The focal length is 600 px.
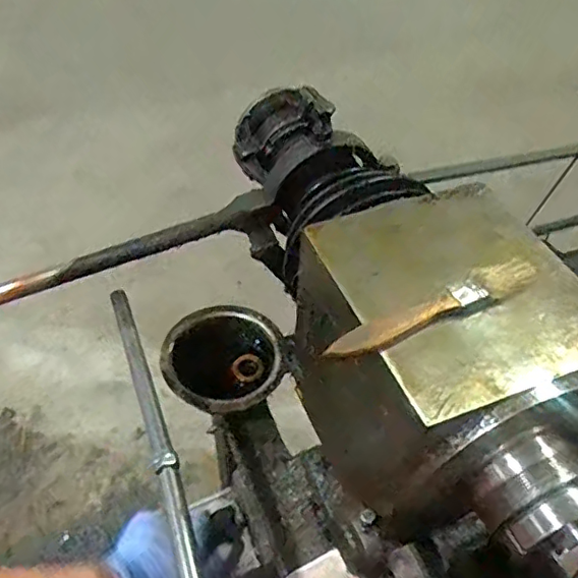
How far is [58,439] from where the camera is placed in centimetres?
147.5

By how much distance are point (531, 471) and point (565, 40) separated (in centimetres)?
146.3

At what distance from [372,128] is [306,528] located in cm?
109.6

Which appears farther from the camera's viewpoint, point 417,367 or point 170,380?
point 170,380

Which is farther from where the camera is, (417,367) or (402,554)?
(402,554)

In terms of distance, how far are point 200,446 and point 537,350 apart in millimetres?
1186

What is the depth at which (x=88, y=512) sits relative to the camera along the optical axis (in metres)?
1.304

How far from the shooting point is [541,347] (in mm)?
358

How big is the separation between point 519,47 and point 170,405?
123.7 centimetres

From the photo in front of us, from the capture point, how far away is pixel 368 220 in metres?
0.429

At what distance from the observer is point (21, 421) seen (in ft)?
4.846

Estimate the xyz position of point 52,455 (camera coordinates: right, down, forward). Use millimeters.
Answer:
(-554, 390, 1394)

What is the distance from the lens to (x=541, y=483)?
1.141 ft

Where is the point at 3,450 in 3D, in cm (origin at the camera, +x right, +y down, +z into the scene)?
(-69.0, 39.0, 143.9)

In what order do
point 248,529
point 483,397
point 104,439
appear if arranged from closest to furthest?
point 483,397, point 248,529, point 104,439

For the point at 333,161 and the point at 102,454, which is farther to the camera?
the point at 102,454

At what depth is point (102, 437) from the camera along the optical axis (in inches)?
58.73

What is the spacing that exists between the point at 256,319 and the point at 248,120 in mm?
216

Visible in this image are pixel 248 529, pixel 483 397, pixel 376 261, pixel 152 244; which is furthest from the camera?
pixel 248 529

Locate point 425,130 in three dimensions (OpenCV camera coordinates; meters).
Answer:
(0.350, -0.404, 1.522)

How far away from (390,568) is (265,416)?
0.245m

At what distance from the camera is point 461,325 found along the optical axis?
0.366 m

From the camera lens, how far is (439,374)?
0.342 metres
